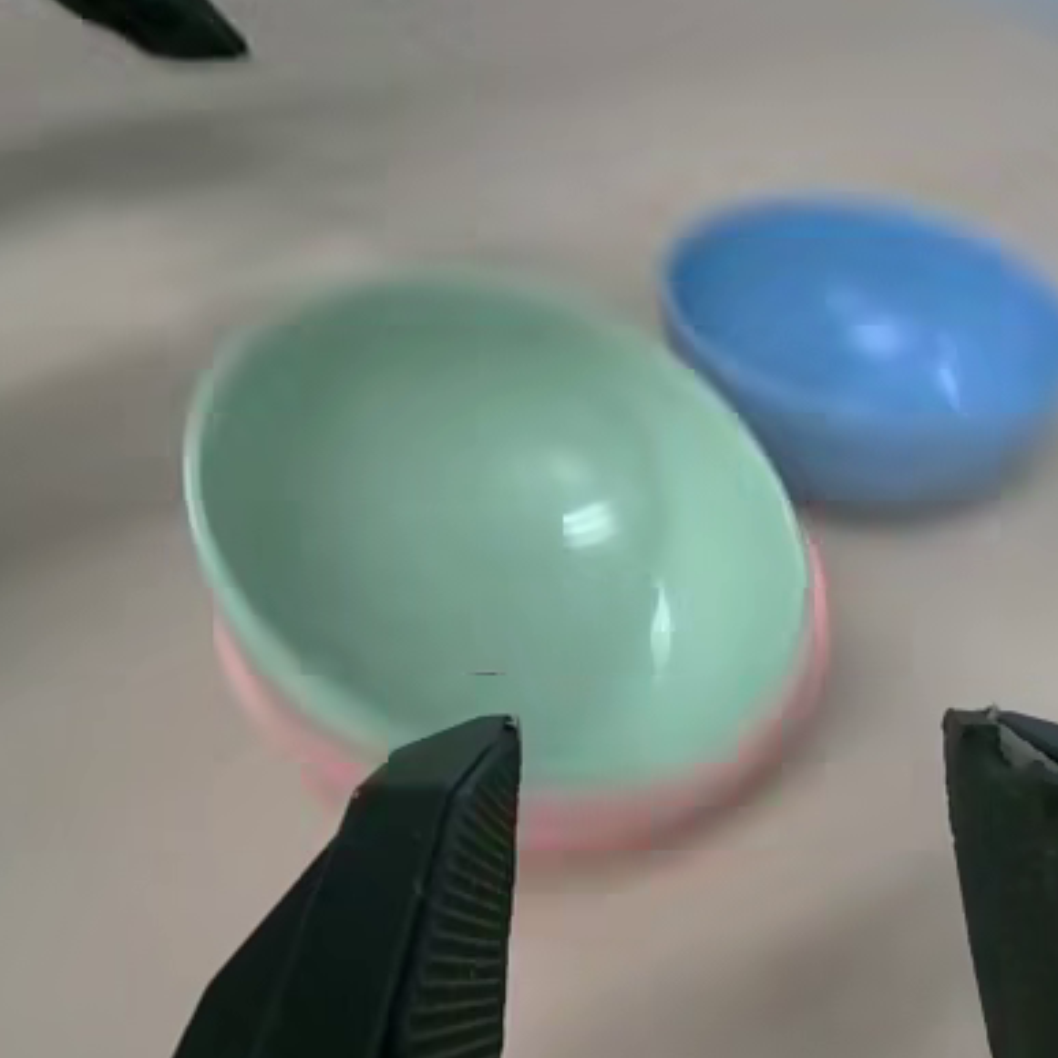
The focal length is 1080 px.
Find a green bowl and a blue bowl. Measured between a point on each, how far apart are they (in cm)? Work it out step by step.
Green bowl: pixel (471, 501), depth ≈ 27.0 cm
Blue bowl: pixel (898, 359), depth ≈ 39.3 cm
Difference across the image ≈ 15.3 cm
Depth difference = 39.3 − 27.0 = 12.3 cm
Total distance = √(difference across the image² + depth difference²) = √(15.3² + 12.3²) = 19.6 cm
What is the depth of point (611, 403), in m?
0.281
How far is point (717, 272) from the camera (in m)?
0.353
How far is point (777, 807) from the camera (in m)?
0.272
